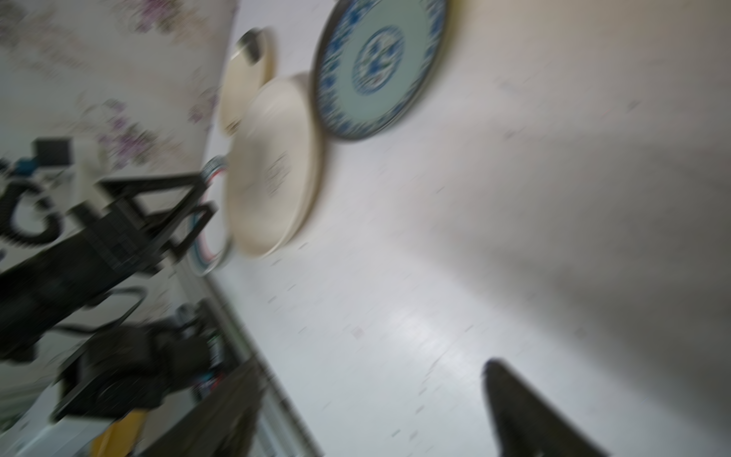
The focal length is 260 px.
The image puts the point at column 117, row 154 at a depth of 0.47 m.
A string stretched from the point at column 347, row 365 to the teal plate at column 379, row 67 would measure 0.25 m.
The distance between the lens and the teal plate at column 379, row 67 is 0.23 m.
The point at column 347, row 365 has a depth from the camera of 0.22 m.
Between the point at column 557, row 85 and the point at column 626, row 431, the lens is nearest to the point at column 626, row 431.
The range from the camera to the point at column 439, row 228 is 0.18 m.
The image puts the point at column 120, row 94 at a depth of 0.45 m.
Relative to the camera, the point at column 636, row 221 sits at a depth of 0.12 m.
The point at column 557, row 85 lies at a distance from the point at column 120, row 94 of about 0.65 m.
